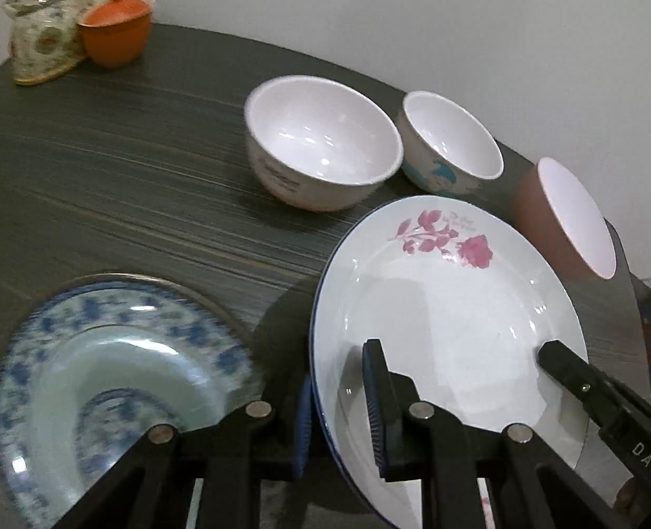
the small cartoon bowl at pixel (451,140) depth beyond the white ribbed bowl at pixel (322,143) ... 1.8 in.
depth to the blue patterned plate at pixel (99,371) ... 5.5 in.
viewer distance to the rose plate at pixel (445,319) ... 6.1 in.
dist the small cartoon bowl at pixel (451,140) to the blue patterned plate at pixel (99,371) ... 14.1 in.
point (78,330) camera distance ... 5.6 in.
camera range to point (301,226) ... 9.3 in.
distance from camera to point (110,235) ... 7.4 in.
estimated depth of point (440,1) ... 10.2 in.
